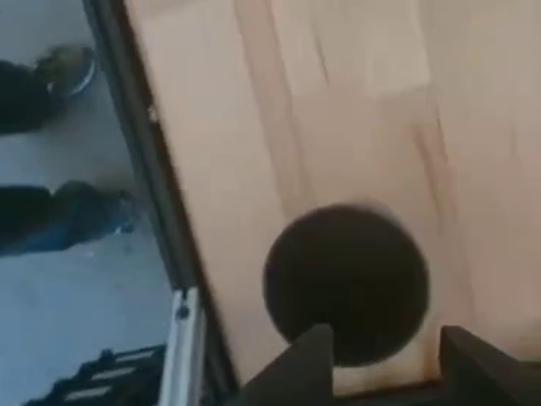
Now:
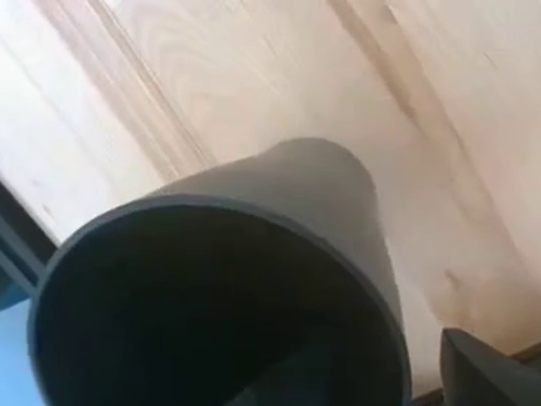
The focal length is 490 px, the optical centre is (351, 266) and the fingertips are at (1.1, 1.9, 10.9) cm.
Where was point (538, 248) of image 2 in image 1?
[487, 312]
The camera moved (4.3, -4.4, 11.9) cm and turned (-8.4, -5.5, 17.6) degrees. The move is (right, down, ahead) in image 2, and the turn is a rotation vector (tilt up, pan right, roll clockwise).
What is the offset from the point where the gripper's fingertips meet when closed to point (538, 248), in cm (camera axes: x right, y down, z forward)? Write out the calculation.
Same point in image 1: (487, 312)
Lens distortion: small
Without the rotation = (487, 312) rotated by (8.4, 5.5, -17.6) degrees = (536, 189)
Shift in y = 189 − 248 = -59 px
Pixels from centre = 189 − 266 = -77 px
Depth = (focal length × move down − pixels from centre × move ahead) ÷ shift = (490 × (-4.4) − (-77) × 11.9) ÷ (-59) = (-2156 − (-916.3)) ÷ (-59) = -1239.7 ÷ (-59) = 21.0 cm
Right of the camera = (x − centre x) × depth ÷ focal length = (538 − 351) × 21.0 ÷ 490 = 8.0 cm
Down from the camera = (y − centre y) × depth ÷ focal length = (248 − 266) × 21.0 ÷ 490 = -0.8 cm
Offset = (right, down, depth) − fingertips = (8.0, -0.8, 21.0) − (1.1, 1.9, 10.9) = (6.9, -2.7, 10.1) cm
Between the fingers? no
